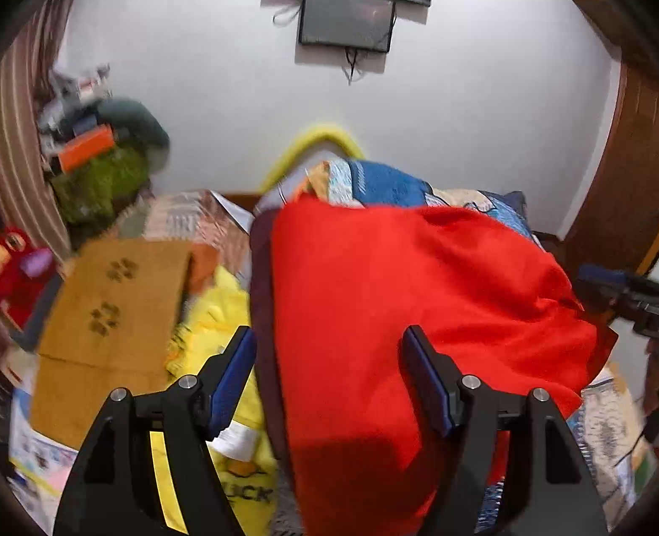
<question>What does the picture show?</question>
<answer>Black gripper jaws are in front of a pile of fabrics, with a large red cloth on top, in a room with a pale wall.</answer>
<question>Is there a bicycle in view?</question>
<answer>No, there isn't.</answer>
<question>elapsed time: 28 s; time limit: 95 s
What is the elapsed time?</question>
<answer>28 s</answer>
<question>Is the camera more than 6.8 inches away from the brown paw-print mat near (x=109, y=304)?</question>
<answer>yes</answer>
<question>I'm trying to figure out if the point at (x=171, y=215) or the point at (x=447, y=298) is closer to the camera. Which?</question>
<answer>the point at (x=447, y=298)</answer>
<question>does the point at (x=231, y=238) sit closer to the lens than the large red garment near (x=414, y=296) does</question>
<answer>no</answer>
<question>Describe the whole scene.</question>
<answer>A heap of fabrics, including a big red cloth and a yellow one, fills the middle of the view, with a brown paw-print piece to the left. Black gripper jaws with blue pads reach in from the bottom. Behind are a pale wall, a striped curtain on the left and brown wood on the right.</answer>
